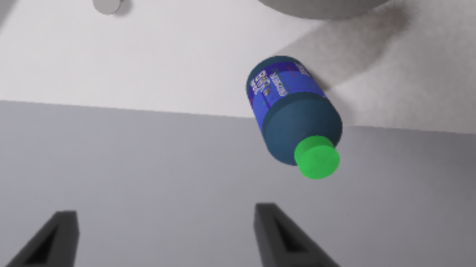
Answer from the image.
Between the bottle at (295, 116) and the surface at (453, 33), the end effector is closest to the bottle at (295, 116).
